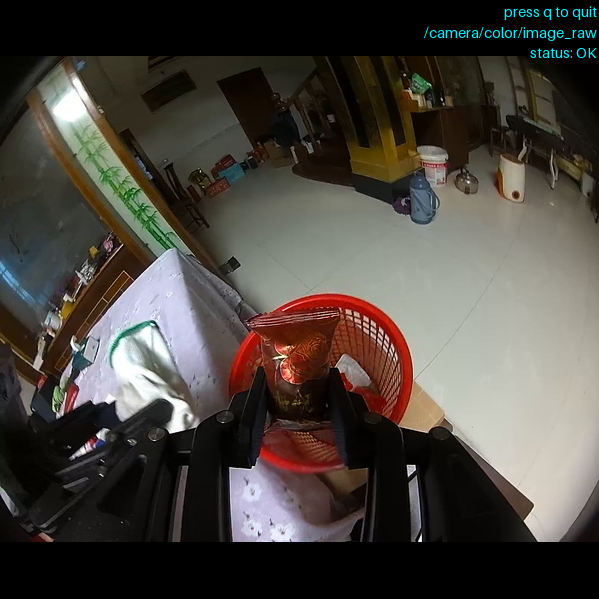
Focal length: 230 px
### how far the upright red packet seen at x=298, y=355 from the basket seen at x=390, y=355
Approximately 0.188 m.

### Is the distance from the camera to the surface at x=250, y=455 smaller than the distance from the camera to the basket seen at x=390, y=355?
Yes.

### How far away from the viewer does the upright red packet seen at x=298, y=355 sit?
Approximately 0.106 m.

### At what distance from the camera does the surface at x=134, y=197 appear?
Approximately 0.905 m.

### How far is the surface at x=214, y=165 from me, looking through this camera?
Approximately 3.572 m.

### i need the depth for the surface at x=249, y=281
Approximately 1.676 m.

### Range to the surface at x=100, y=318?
Approximately 0.960 m.

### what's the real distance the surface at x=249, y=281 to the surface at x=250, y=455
Approximately 1.668 m.

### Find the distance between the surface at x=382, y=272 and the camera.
Approximately 1.275 m.

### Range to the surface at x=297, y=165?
Approximately 2.728 m.

